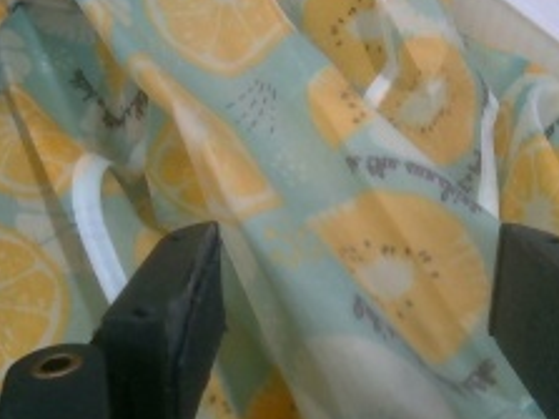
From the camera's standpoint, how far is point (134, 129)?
0.165m

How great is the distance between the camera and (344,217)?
14.0cm

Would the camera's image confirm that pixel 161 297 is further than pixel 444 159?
No

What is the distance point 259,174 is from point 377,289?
0.043 m

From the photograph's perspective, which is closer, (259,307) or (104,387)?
(104,387)

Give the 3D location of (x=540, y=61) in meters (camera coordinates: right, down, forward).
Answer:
(0.102, -0.058, 0.208)

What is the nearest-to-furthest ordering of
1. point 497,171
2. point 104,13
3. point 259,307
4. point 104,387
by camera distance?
point 104,387
point 259,307
point 104,13
point 497,171

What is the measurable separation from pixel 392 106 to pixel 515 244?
96mm

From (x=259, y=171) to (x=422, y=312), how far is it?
0.181 feet

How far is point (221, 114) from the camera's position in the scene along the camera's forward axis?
151 mm

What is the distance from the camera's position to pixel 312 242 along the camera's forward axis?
138mm

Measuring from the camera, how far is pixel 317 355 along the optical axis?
0.130 meters

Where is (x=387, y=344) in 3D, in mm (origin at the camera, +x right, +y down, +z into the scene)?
(26, 33, 130)

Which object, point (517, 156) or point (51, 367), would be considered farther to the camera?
point (517, 156)

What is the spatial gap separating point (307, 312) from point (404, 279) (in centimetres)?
2.6

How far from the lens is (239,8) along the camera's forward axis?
160 millimetres

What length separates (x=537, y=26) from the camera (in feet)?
0.666

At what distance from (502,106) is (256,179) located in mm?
102

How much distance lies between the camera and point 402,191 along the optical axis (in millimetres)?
142

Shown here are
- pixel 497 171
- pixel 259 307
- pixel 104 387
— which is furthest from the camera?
pixel 497 171

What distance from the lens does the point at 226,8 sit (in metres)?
0.160

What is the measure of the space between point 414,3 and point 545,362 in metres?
0.139

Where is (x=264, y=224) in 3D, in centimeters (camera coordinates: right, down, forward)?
(-0.3, 0.4, 13.3)
